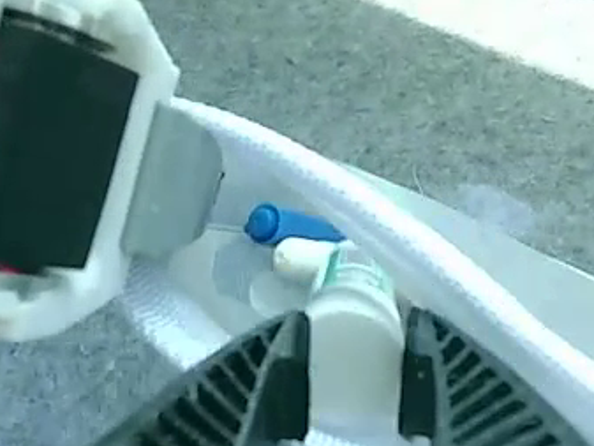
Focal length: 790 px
Q: Tell me the depth offset from the point at column 13, row 175 to the point at column 328, row 344.
A: About 0.028 m.
Q: Tell me the depth offset from the point at column 462, row 346 to the point at column 311, row 113.
A: About 0.265 m.
Q: Tell me the depth offset from the point at column 22, row 408 to the point at column 230, row 73.
A: About 0.060 m.
Q: How far back from the lens is the point at column 316, row 36?
A: About 0.409 m.
Q: Give an estimate of the distance between the point at column 316, row 36 and the point at column 311, row 113.
A: About 0.050 m.
Q: In three-dimensional space, how far apart are the point at column 328, row 344 and the point at column 22, row 408?
A: About 0.259 m.
